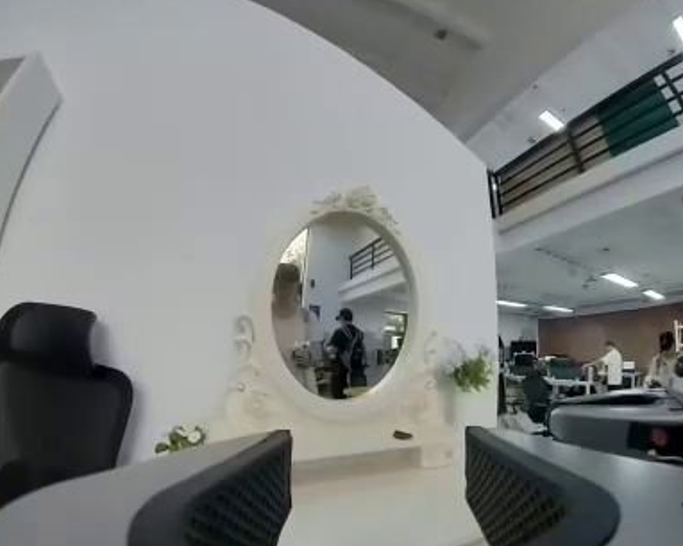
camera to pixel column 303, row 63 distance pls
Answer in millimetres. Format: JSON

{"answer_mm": 1038}

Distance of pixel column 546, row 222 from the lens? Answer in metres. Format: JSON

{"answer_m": 2.594}

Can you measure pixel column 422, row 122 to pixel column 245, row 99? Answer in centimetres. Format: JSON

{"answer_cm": 78.1}

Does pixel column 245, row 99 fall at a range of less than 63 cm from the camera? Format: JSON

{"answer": false}

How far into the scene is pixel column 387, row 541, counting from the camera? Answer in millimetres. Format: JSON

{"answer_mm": 363}

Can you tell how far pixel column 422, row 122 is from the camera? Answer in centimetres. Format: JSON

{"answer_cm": 116.7}

